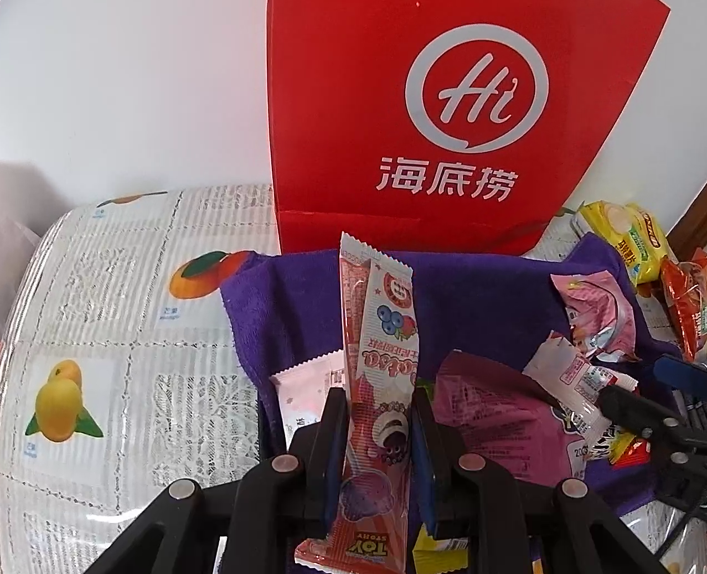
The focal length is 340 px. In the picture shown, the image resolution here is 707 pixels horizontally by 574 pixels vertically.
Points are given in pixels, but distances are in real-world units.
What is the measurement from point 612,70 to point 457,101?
10.9 cm

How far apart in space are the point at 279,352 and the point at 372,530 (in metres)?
0.12

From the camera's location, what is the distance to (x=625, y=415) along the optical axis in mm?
116

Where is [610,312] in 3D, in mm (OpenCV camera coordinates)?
(197, 16, 207)

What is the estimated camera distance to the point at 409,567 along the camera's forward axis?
119mm

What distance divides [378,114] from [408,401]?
0.479ft

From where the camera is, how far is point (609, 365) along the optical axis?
22.8 cm

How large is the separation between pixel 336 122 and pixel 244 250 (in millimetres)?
143

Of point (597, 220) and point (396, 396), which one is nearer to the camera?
point (396, 396)

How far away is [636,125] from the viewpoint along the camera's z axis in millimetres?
275

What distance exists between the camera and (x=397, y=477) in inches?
3.76

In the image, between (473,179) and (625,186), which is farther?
(625,186)

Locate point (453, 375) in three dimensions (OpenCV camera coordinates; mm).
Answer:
(42, 37, 134)

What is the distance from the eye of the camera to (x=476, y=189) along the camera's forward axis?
0.702ft

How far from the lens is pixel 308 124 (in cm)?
17.3

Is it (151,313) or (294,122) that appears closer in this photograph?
(294,122)

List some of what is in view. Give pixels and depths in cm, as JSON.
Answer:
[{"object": "purple towel", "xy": [465, 293], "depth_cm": 24.9}]

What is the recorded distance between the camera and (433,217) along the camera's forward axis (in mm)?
235
